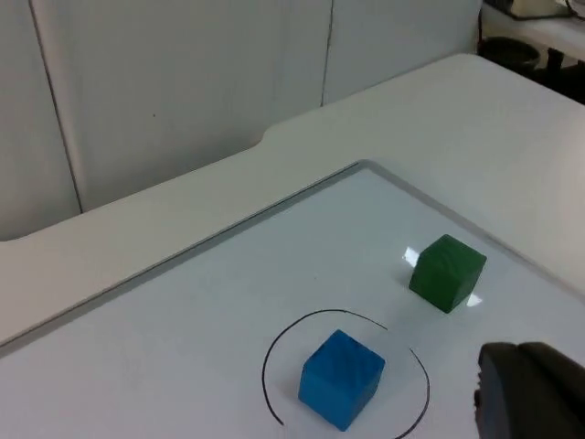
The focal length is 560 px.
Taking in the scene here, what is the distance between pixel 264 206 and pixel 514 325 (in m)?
0.308

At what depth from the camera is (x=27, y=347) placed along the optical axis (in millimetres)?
505

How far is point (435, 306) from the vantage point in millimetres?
576

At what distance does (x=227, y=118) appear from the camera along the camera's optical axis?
76.5 centimetres

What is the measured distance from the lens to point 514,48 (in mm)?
1160

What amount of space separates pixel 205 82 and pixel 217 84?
0.019 m

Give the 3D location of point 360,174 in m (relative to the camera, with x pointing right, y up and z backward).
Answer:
(0.085, 0.073, -0.741)

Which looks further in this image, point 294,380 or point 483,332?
point 483,332

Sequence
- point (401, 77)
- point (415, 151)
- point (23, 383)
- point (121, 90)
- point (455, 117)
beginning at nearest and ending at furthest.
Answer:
point (23, 383), point (121, 90), point (415, 151), point (455, 117), point (401, 77)

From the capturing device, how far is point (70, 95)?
0.593 m

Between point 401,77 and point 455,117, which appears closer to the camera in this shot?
point 455,117

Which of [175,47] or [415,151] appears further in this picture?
[415,151]

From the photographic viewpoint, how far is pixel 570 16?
1.099 meters

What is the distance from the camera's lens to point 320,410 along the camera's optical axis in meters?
0.468

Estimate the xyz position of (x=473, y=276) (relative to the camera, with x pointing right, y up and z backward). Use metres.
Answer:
(0.177, -0.047, -0.560)

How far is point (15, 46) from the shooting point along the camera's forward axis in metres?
0.527

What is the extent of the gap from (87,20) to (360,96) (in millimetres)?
477

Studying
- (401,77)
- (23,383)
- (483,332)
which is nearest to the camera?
(23,383)

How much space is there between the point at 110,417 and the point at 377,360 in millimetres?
223

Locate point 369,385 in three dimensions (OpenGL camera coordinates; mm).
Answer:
(59, -125, -451)

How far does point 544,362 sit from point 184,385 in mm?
421

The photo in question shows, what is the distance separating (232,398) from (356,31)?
1.929ft

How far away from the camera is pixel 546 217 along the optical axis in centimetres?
71.1
